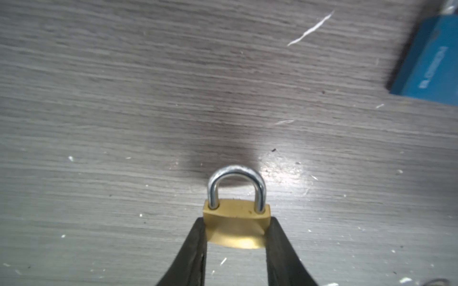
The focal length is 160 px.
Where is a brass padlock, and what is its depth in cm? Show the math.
Position in the image: (236, 219)
Edge pixels: (233, 247), (241, 165)
Span in the image = √((241 − 233)² + (247 − 165)²) = 82 px
Actual span ≈ 4.4 cm
Depth = focal length × actual span ÷ span in the image = 160 × 4.4 ÷ 82 = 8.6 cm
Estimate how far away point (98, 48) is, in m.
0.082
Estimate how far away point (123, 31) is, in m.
0.080
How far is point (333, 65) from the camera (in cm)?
8.8
